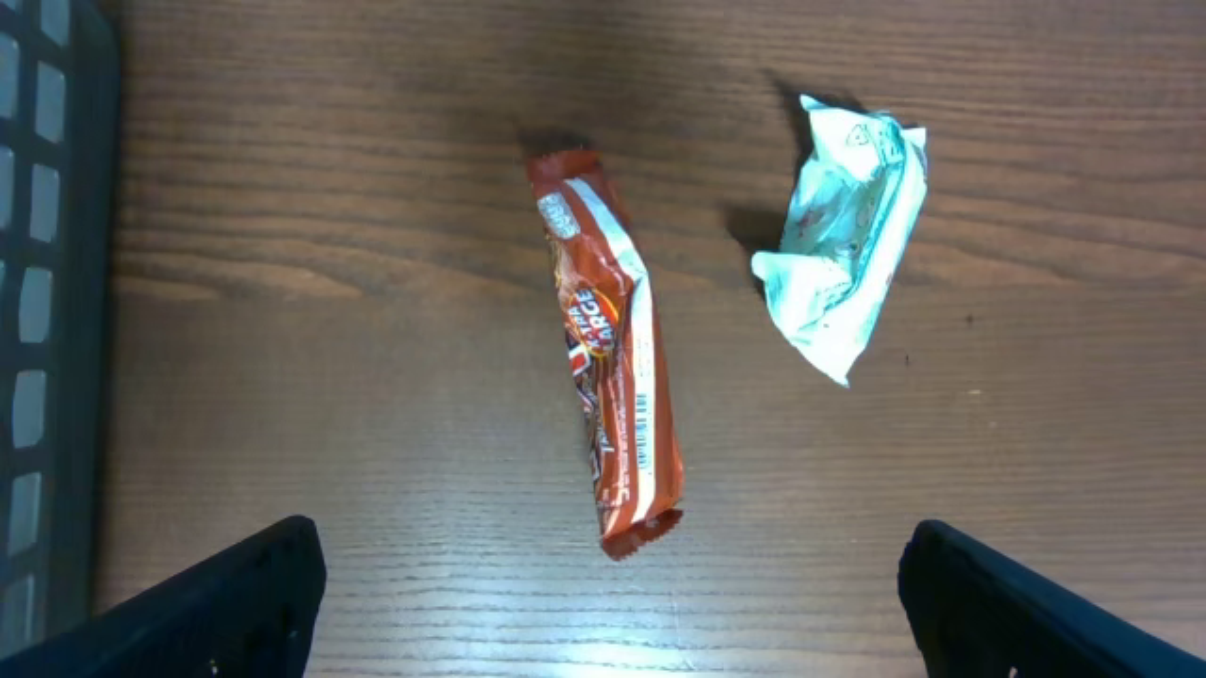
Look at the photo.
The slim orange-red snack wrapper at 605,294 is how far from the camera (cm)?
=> Close to 25.8 centimeters.
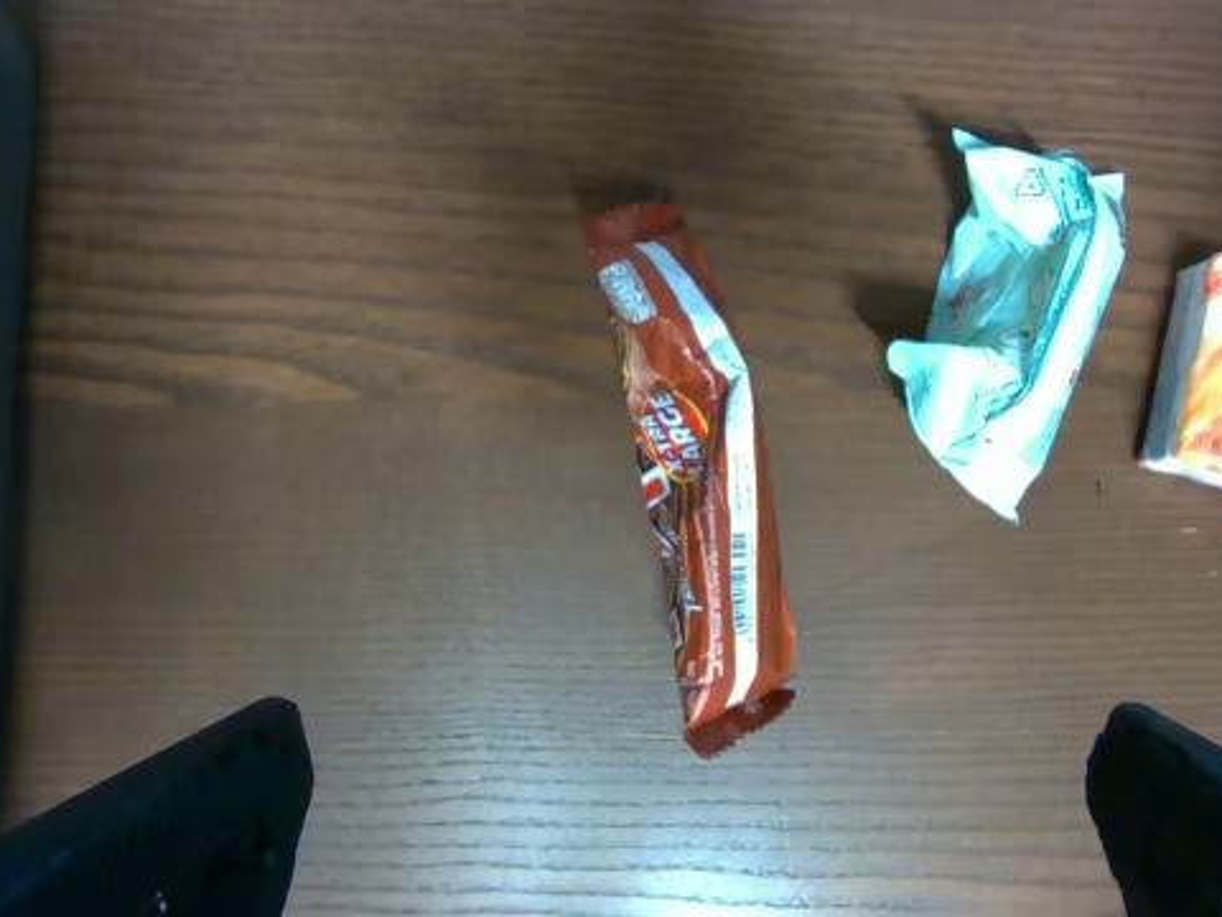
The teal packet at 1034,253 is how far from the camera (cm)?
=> Close to 25.6 centimeters.
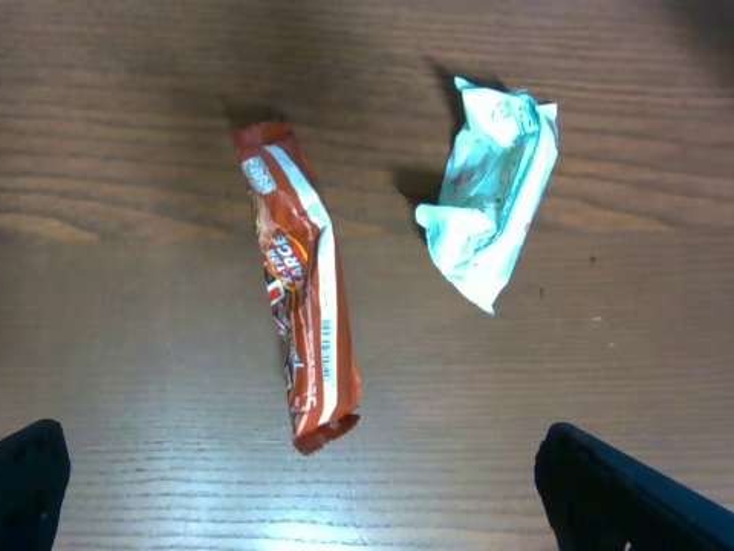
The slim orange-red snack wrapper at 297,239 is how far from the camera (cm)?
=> Close to 25.8 centimeters.
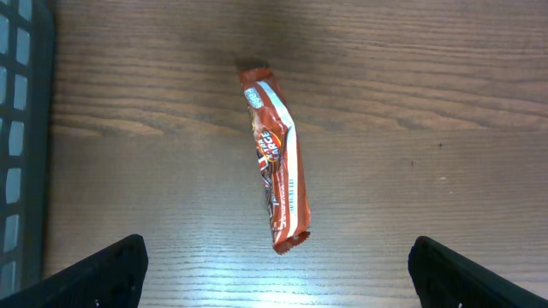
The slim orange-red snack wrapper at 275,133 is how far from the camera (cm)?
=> Close to 25.7 centimeters.
